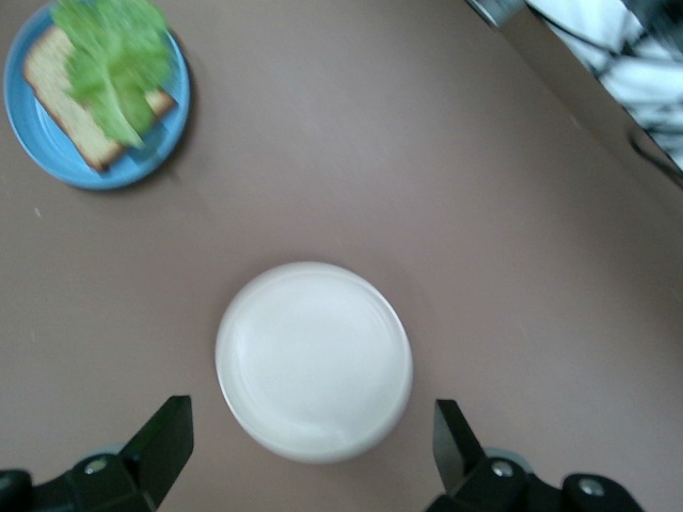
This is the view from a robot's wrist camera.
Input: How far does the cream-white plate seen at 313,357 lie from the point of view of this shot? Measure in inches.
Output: It's roughly 17.2 inches from the lens.
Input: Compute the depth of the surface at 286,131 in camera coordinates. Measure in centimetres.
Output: 43.9 centimetres from the camera.
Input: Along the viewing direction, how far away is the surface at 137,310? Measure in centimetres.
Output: The surface at 137,310 sits about 45.6 centimetres away.
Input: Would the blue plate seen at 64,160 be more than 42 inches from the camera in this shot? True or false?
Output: false
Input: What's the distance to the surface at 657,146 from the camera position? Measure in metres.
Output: Somewhere near 0.411 metres.
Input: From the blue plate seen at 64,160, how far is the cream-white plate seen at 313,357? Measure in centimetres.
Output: Approximately 34.1 centimetres.
